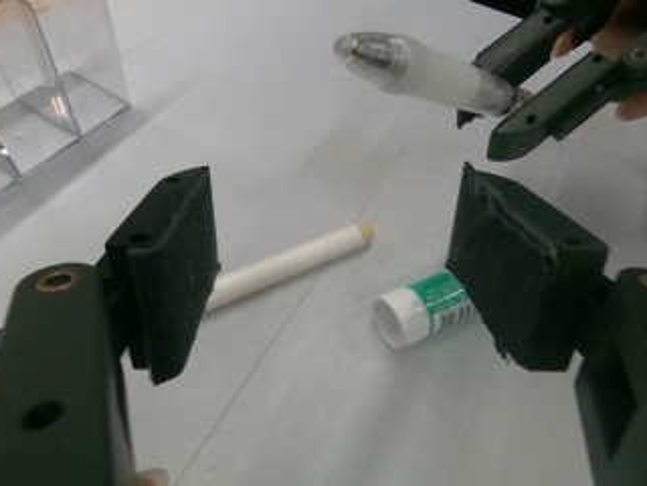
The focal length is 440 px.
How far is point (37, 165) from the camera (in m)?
0.24
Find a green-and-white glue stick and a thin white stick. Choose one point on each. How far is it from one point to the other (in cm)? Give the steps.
Green-and-white glue stick: pixel (429, 304), depth ≈ 19.2 cm
Thin white stick: pixel (292, 266), depth ≈ 21.4 cm
Offset across the image ≈ 6.3 cm
Depth offset = 21.4 − 19.2 = 2.2 cm
Distance = √(offset across the image² + depth offset²) = √(6.3² + 2.2²) = 6.7 cm
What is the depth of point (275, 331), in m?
0.20
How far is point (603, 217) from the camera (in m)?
0.27
